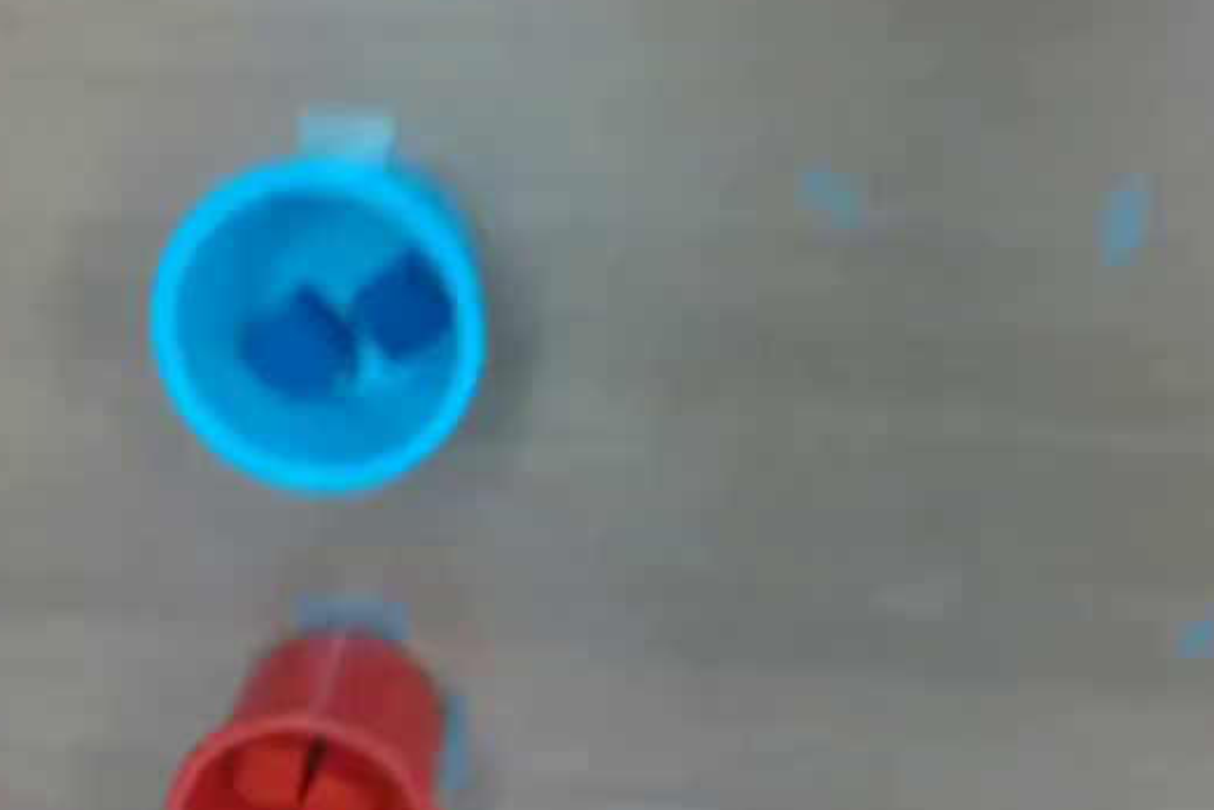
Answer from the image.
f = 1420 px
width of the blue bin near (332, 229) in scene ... 9.9 centimetres.
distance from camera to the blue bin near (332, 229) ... 47.9 centimetres.
